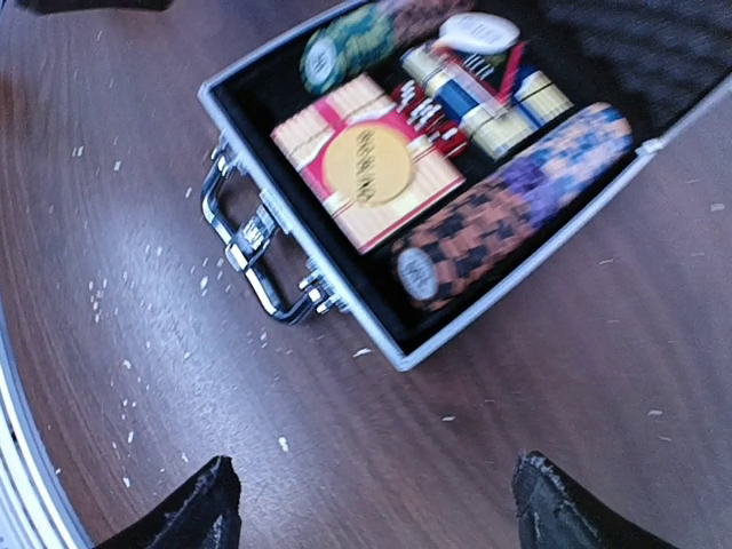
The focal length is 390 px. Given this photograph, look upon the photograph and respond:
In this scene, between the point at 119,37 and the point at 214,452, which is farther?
the point at 119,37

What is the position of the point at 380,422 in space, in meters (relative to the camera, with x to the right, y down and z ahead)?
(0.005, 0.082, 0.200)

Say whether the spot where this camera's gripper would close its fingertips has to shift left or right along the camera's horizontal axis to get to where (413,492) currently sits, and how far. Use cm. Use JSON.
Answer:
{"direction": "right", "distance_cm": 2.1}

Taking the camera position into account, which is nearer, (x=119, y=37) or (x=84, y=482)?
(x=84, y=482)

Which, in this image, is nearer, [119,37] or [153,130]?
[153,130]

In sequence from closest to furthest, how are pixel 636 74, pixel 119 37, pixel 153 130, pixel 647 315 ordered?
pixel 636 74, pixel 647 315, pixel 153 130, pixel 119 37

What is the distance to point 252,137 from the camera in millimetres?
197

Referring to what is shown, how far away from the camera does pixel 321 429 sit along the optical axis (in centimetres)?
20.0

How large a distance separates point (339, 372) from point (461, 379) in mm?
67

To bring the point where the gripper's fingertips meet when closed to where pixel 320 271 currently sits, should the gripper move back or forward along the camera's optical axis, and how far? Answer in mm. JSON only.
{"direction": "forward", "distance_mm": 91}

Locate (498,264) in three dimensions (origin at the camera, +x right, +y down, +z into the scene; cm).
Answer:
(6.2, -0.4, 18.3)

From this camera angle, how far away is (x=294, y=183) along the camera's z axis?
199mm

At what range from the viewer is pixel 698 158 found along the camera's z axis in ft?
0.75

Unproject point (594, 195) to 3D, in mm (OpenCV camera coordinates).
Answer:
(125, -43, 191)

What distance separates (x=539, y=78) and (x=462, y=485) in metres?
0.25

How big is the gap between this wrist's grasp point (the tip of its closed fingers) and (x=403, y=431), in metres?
0.11

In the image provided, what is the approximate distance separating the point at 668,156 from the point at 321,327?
0.28 metres

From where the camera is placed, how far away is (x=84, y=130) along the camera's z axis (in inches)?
9.61

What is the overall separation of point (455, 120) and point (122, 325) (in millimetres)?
243

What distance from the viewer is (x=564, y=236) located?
0.18 meters

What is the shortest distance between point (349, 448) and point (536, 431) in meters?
0.11

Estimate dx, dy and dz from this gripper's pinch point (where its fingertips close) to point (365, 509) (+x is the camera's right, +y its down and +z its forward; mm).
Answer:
(-5, 78, 98)

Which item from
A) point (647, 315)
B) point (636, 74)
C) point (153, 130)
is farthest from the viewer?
point (153, 130)

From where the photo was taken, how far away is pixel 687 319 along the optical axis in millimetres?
205

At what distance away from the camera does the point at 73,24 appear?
277 millimetres

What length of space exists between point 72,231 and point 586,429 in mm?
371

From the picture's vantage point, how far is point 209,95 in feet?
0.68
